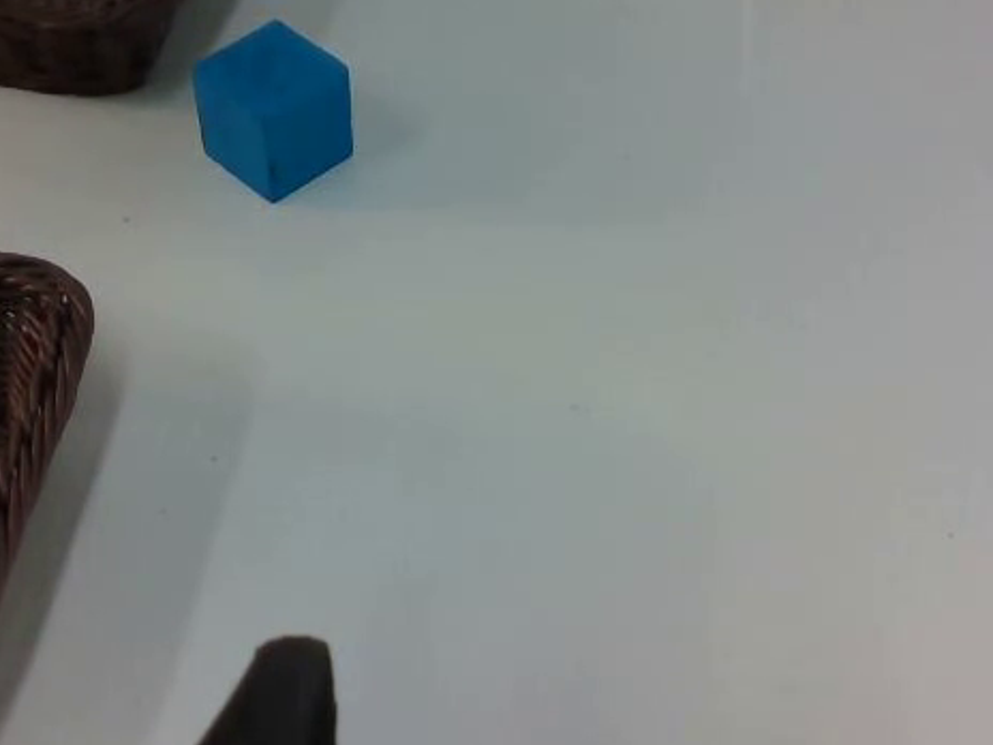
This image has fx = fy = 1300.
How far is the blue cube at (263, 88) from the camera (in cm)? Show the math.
Physical size ≈ 6.5 cm
Edge pixels: (235, 42), (316, 173)
Size in pixels = sqrt((316 - 235)^2 + (173 - 42)^2) = 154 px
Distance from the camera = focal length * physical size / size in pixels = 1300 * 6.5 / 154 = 54.9 cm
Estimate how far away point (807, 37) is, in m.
0.646
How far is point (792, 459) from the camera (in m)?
0.477
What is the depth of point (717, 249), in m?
0.549
